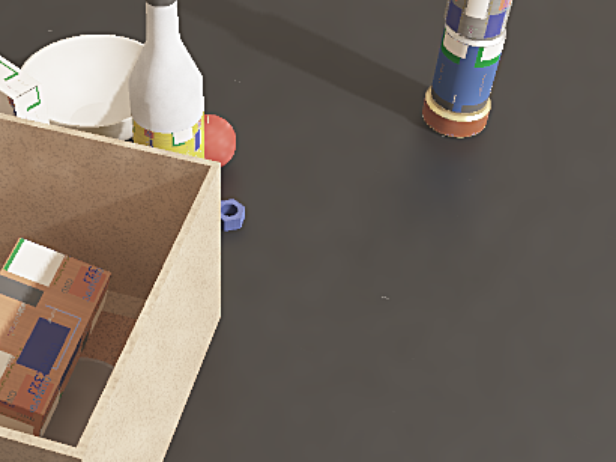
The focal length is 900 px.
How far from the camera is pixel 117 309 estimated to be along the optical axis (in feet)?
3.081

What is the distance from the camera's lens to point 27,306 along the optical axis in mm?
808

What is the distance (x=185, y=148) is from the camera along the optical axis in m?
0.936

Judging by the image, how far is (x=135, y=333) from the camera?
656mm

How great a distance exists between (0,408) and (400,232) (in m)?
0.491

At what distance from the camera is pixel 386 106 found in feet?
3.950

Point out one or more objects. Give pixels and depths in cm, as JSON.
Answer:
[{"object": "nut", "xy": [236, 212], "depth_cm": 104.1}, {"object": "can", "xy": [465, 71], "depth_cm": 109.6}, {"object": "bowl", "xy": [87, 83], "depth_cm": 116.6}]

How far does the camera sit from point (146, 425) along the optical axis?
73.7 centimetres

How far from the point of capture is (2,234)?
93.0 centimetres

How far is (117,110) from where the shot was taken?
3.785 ft

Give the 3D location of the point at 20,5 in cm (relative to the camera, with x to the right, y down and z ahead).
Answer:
(-42.2, -33.1, 130.4)

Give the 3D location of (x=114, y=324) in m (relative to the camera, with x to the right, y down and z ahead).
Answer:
(-0.195, 0.094, 0.900)
